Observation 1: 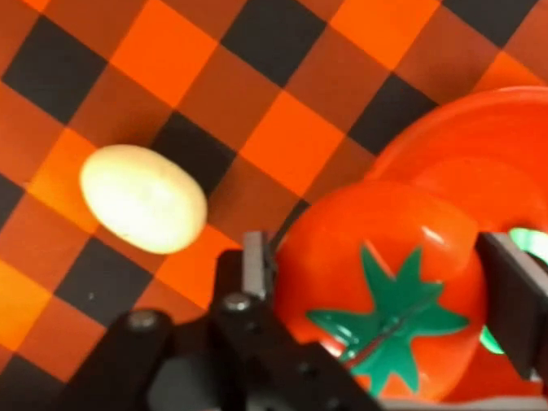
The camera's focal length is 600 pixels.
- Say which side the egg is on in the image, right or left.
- left
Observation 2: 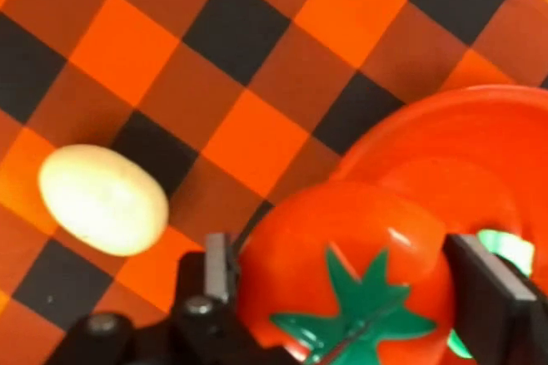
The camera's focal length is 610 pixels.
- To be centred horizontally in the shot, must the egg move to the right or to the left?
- right
